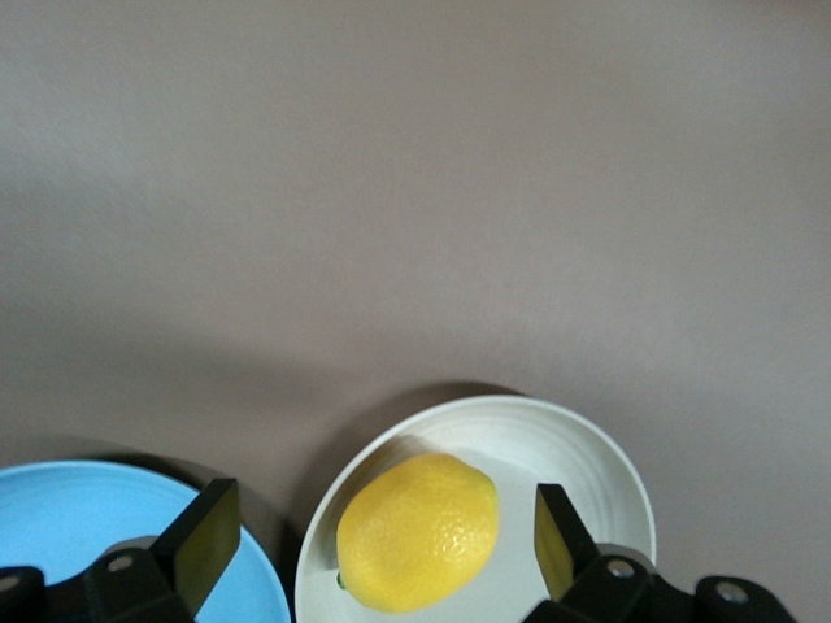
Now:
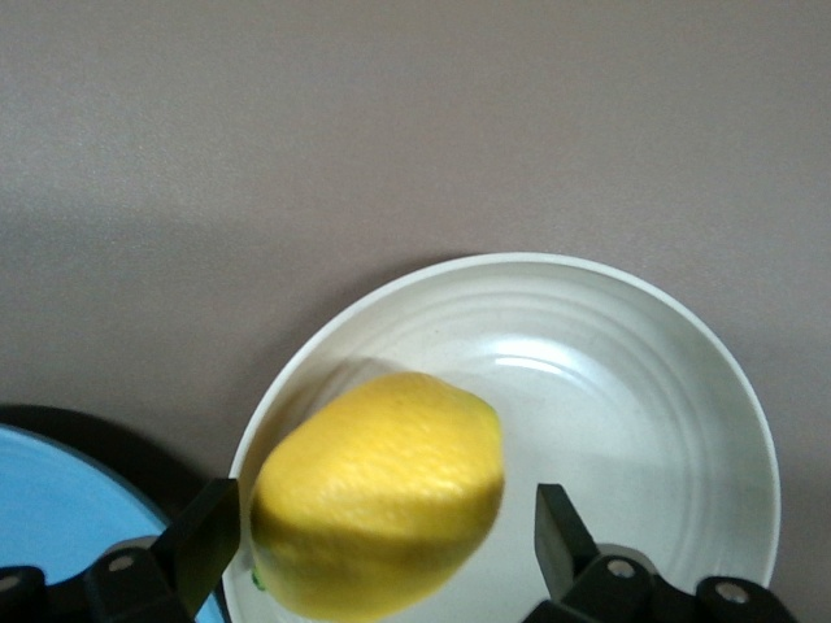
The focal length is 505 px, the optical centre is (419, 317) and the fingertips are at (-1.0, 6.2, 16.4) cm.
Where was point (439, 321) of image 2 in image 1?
[453, 426]
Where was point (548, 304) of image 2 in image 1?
[525, 424]
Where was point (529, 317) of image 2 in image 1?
[511, 429]
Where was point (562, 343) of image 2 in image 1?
[531, 448]
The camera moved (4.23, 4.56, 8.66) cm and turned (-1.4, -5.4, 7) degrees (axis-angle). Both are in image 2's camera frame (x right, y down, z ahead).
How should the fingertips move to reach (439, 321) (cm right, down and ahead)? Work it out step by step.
Match in image 1: (453, 426)
Lens distortion: small
With the camera's turn undone = (453, 426) rotated by (1.4, 5.4, -7) degrees = (513, 407)
Disparity in y = 407 − 321 = 86 px
Pixels from centre = 407 − 317 = 90 px
Depth = (focal length × move down − pixels from centre × move ahead) / disparity = (505 × 4.56 − 90 × 8.66) / 86 = (2302.8 − 779.4) / 86 = 1523.4 / 86 = 17.7 cm
Right of the camera = (x − centre x) × depth / focal length = (439 − 419) × 17.7 / 505 = 0.7 cm
Down from the camera = (y − centre y) × depth / focal length = (321 − 317) × 17.7 / 505 = 0.1 cm
From the fingertips = (right, down, depth) − fingertips = (0.7, 0.1, 17.7) − (-1.0, 6.2, 16.4) = (1.7, -6.1, 1.3) cm
Between the fingers? no
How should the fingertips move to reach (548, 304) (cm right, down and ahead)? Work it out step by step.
Match in image 1: (525, 424)
Lens distortion: small
With the camera's turn undone = (525, 424) rotated by (1.4, 5.4, -7) degrees = (587, 397)
Disparity in y = 397 − 304 = 93 px
Pixels from centre = 397 − 317 = 80 px
Depth = (focal length × move down − pixels from centre × move ahead) / disparity = (505 × 4.56 − 80 × 8.66) / 93 = (2302.8 − 692.8) / 93 = 1610 / 93 = 17.3 cm
Right of the camera = (x − centre x) × depth / focal length = (548 − 419) × 17.3 / 505 = 4.4 cm
Down from the camera = (y − centre y) × depth / focal length = (304 − 317) × 17.3 / 505 = -0.4 cm
From the fingertips = (right, down, depth) − fingertips = (4.4, -0.4, 17.3) − (-1.0, 6.2, 16.4) = (5.4, -6.6, 0.9) cm
Between the fingers? no
